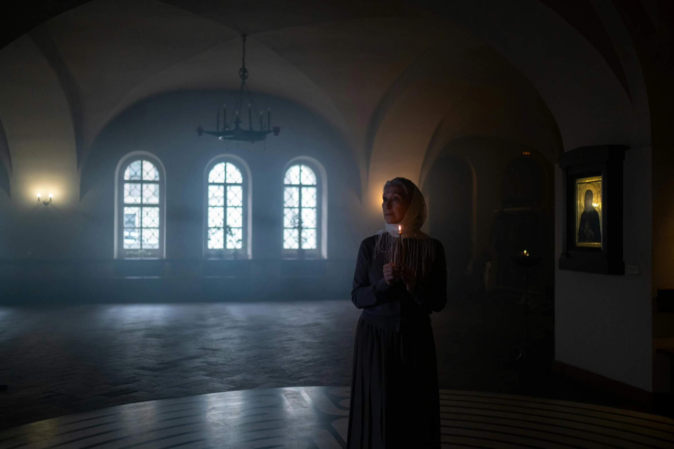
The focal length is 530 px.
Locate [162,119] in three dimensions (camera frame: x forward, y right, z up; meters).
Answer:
(11.86, -3.92, 2.36)

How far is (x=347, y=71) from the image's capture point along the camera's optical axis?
949cm

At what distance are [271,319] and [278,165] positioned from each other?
4.42 meters

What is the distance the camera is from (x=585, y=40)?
4.87 metres

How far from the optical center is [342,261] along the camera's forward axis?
12469 mm

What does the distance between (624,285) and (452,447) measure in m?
2.45

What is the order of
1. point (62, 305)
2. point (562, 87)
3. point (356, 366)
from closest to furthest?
point (356, 366) → point (562, 87) → point (62, 305)

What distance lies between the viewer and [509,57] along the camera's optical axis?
578 cm

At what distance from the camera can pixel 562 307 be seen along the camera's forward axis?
18.7 feet

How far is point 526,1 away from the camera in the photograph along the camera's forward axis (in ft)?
16.1

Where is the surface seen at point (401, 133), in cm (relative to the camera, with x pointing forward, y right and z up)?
(1081, 132, 188)

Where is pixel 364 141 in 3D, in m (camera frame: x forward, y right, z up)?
(11.20, 0.58, 1.76)

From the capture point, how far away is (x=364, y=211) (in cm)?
1195

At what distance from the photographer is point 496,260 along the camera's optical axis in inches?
495

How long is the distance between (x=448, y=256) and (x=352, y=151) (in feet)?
12.5

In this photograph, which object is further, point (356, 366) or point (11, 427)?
point (11, 427)

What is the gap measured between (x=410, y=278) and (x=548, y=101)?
427cm

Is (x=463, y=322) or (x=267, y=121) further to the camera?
(x=267, y=121)

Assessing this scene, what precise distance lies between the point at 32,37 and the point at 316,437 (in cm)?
758

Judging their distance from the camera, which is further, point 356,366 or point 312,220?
point 312,220

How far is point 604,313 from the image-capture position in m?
5.07

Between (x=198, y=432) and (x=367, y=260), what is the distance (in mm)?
2051

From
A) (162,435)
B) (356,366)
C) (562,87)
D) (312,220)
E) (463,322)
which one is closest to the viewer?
(356,366)
